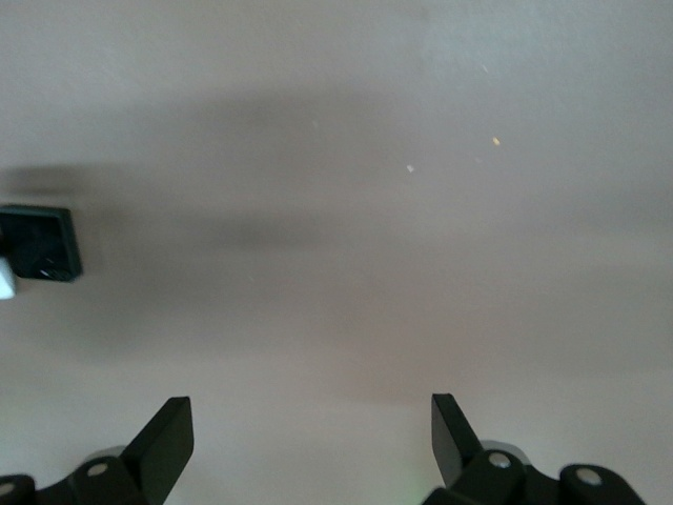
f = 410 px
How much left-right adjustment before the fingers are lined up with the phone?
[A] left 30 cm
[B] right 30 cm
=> [A]
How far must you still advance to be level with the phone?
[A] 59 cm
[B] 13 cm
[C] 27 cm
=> [C]
